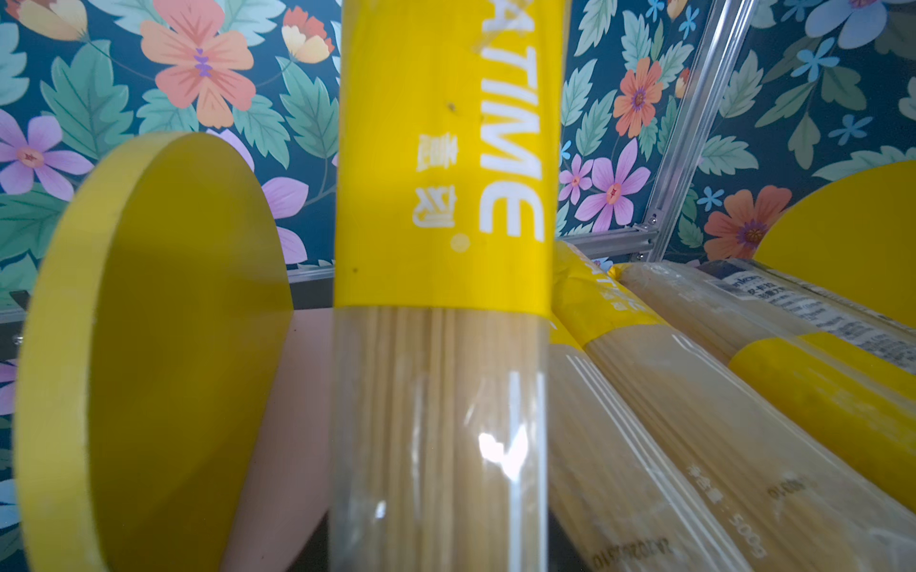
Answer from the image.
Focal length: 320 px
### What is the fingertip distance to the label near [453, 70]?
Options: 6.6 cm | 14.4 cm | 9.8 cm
9.8 cm

